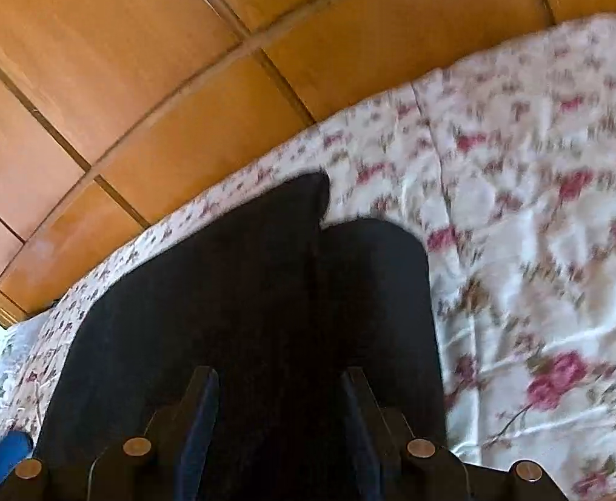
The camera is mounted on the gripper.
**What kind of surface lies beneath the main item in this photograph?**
The surface is covered with a pale fabric bearing a floral print.

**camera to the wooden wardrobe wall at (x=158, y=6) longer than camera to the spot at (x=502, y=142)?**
yes

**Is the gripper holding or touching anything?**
The gripper's fingers are apart in front of a dark item and do not clearly grasp anything, although contact cannot be ruled out.

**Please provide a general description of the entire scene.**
A black item that appears to be folded cloth rests on a whitish fabric patterned with pink flowers and foliage. Behind it is an orange-brown paneled or tiled surface with visible dividing lines. Two dark gripper fingers extend upward from the bottom edge, and a small part of something blue is visible at the lower left.

